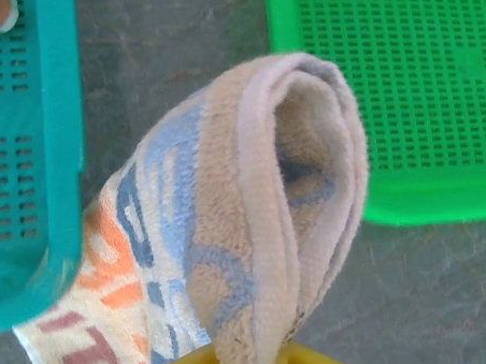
In the comparison between pixel (152, 78) and the cream towel at (270, 218), the closer to the camera is the cream towel at (270, 218).
Looking at pixel (119, 142) and pixel (243, 143), the camera sits closer to pixel (243, 143).
The estimated depth of pixel (394, 318) from the camera is 29.6cm.
